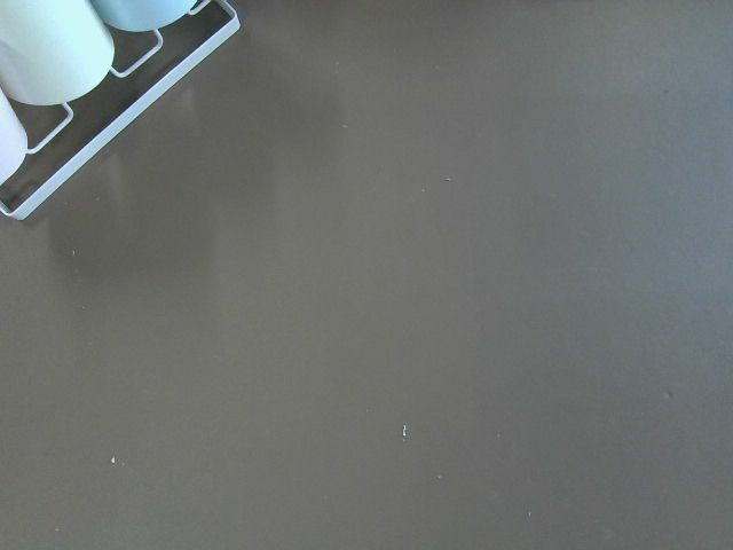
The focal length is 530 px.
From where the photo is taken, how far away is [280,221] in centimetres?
40.5

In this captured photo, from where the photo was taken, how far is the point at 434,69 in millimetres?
427

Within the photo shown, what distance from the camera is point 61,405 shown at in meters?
0.381

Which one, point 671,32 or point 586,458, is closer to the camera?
point 586,458

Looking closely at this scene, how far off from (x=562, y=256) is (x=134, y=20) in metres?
0.338

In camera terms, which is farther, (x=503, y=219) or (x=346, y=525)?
(x=503, y=219)

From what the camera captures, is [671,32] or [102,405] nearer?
[102,405]

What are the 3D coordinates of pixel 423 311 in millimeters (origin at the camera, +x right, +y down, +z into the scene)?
(42, 25, 401)

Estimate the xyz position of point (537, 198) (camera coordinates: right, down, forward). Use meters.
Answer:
(0.133, -0.062, 0.417)

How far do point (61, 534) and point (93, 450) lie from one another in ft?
0.196

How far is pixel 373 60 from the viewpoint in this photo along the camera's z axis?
426 millimetres

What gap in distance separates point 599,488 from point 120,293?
38.0 centimetres

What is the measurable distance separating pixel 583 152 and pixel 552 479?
0.826 feet

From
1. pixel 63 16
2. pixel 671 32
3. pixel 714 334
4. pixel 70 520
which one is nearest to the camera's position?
pixel 63 16

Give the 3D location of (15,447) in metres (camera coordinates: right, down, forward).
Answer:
(-0.249, 0.120, 0.376)

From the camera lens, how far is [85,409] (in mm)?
381

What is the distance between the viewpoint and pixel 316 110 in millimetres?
418

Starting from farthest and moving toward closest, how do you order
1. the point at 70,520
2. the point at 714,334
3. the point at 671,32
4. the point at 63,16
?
1. the point at 671,32
2. the point at 714,334
3. the point at 70,520
4. the point at 63,16

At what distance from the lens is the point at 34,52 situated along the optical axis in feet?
0.954

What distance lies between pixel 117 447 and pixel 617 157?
0.438 metres

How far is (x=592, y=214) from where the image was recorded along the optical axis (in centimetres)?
41.7

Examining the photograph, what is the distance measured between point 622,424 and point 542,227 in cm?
15.9

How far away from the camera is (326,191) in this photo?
16.14 inches
